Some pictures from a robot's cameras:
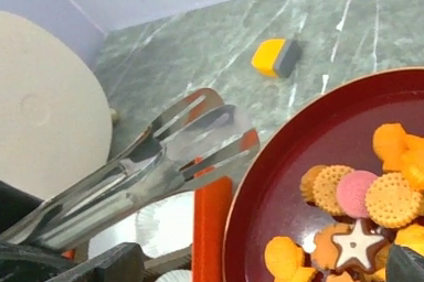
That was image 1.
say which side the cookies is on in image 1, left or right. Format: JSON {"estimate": "right"}
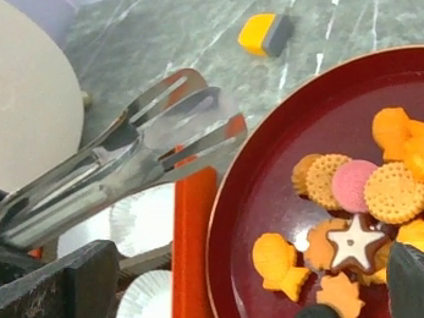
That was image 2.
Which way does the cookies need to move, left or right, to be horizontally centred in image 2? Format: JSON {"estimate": "left"}
